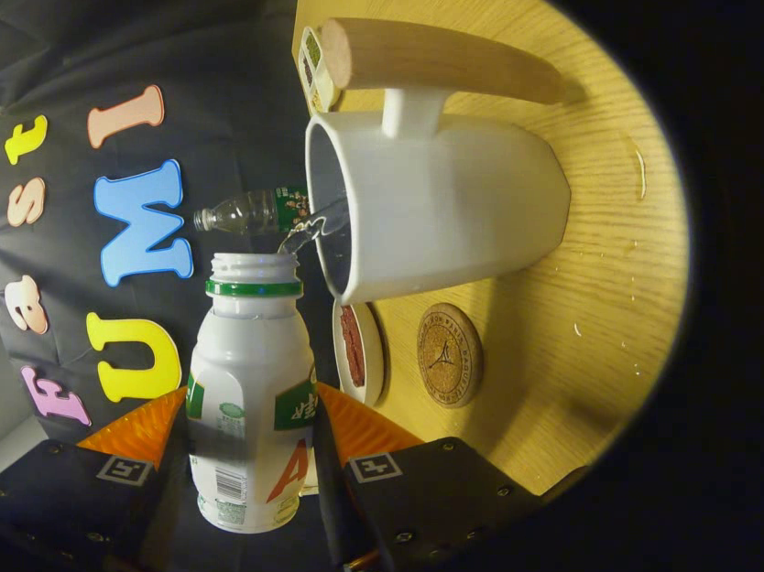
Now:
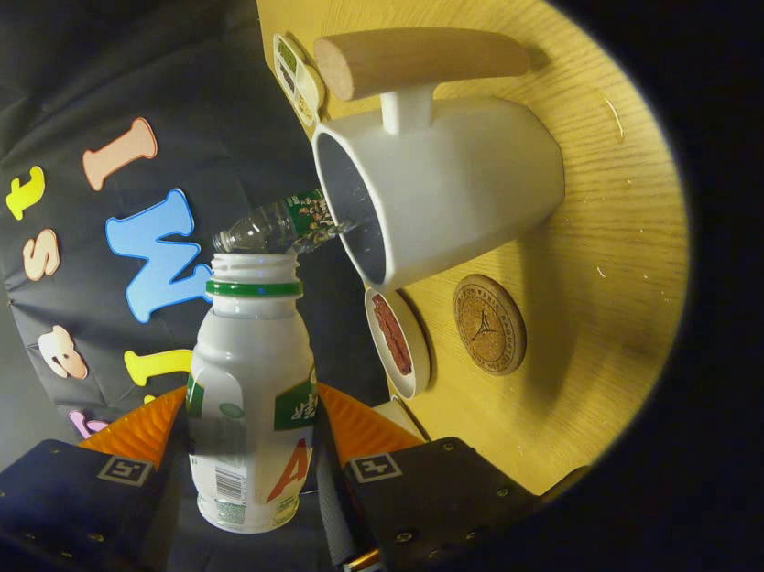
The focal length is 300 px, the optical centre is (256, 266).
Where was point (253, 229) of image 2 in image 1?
[236, 212]
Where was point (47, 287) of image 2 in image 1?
[25, 235]
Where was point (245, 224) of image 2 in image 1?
[229, 206]
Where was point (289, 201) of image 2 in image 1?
[278, 192]
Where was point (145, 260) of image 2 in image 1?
[126, 224]
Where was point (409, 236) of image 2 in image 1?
[384, 249]
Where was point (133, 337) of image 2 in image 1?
[99, 299]
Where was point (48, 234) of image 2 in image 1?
[37, 183]
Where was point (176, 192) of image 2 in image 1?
[171, 163]
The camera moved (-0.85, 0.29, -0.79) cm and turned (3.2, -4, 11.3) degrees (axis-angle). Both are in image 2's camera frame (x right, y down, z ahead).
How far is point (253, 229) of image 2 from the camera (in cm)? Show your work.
Same point in image 1: (236, 212)
Lens distortion: too large to triangulate
Estimated depth ~ 36.2 cm
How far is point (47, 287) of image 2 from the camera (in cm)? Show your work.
Same point in image 1: (25, 235)
Lens distortion: too large to triangulate
Estimated depth ~ 92.6 cm
